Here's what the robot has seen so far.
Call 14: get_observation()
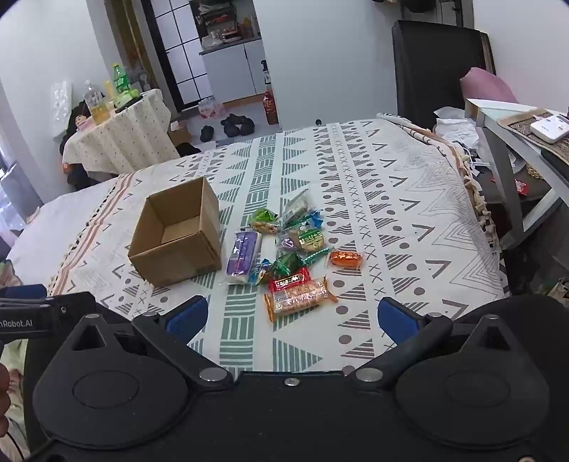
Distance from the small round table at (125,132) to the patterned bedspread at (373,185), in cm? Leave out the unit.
104.0
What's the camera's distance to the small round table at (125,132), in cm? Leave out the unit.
93.3
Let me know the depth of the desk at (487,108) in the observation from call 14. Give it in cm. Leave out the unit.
29.9
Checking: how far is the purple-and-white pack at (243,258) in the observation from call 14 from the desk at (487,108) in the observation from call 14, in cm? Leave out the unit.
48.3
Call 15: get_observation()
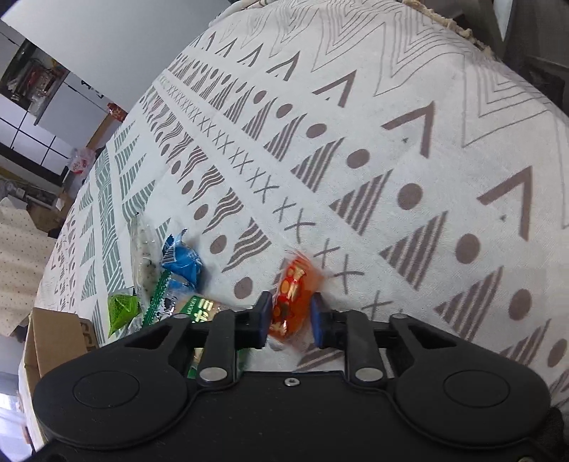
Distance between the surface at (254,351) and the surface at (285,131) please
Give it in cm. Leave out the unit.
17.1
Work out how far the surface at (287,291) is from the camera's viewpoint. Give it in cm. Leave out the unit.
13.3
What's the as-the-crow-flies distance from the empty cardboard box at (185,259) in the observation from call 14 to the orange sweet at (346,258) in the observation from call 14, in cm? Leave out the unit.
26.6
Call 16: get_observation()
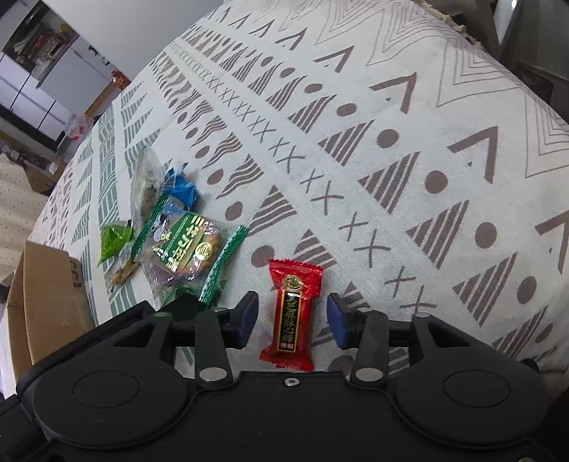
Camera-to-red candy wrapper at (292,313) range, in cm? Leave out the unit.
13.2
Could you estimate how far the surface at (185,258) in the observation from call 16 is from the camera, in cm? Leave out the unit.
17.5
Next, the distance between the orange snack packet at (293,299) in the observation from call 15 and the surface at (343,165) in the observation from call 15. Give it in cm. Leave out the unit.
9.6
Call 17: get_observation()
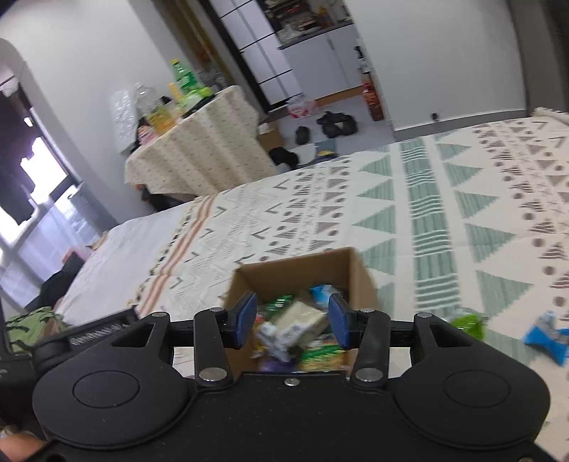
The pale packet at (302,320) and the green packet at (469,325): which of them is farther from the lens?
pale packet
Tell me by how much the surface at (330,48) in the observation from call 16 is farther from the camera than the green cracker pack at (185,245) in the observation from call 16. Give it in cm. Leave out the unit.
4.5
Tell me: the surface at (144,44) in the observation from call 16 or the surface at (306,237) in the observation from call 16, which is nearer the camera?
surface at (306,237) in the observation from call 16
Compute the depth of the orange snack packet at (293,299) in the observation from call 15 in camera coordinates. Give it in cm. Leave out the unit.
13.1
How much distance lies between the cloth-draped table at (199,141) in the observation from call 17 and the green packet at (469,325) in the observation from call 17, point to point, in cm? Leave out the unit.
88.9
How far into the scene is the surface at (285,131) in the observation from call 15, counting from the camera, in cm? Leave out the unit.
21.1
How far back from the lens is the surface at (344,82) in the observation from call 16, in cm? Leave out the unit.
20.1
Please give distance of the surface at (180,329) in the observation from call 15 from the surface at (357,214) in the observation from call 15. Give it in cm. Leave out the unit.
12.0
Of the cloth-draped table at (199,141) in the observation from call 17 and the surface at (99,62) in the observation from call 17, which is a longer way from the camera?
surface at (99,62) in the observation from call 17
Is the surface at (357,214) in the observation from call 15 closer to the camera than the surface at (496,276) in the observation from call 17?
yes
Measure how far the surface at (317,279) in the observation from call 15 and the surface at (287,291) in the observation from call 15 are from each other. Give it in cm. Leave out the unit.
3.1
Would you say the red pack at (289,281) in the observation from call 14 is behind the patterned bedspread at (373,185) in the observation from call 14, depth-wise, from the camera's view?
no
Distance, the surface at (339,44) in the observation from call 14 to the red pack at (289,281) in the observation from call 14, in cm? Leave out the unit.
159.2
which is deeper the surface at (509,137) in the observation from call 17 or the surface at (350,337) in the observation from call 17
surface at (509,137) in the observation from call 17
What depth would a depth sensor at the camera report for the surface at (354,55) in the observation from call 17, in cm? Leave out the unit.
201.6
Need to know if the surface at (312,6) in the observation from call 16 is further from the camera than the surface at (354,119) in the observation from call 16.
yes
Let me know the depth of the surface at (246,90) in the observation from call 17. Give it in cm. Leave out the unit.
294.8
